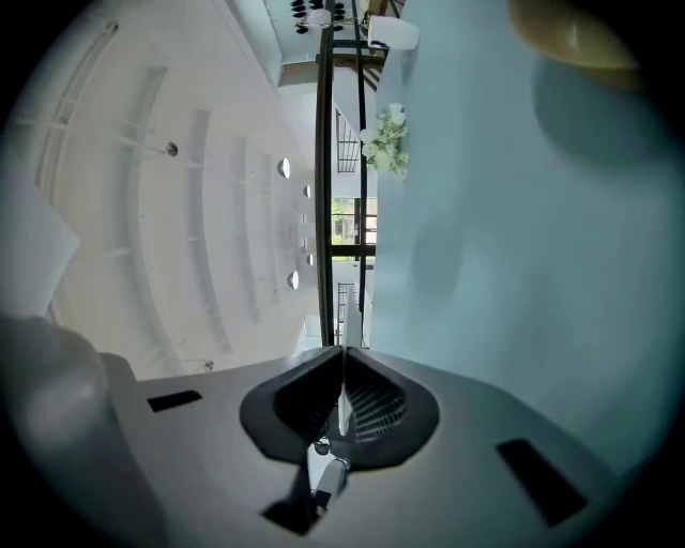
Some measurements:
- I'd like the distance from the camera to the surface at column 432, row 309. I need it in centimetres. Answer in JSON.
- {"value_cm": 24.7}
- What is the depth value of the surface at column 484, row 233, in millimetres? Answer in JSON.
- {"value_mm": 139}
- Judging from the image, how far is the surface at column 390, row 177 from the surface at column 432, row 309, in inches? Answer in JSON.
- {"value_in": 15.4}
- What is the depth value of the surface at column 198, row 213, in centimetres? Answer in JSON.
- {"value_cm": 242.7}
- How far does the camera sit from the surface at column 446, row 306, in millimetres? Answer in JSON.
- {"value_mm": 209}
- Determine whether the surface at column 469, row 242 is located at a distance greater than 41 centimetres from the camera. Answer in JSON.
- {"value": false}
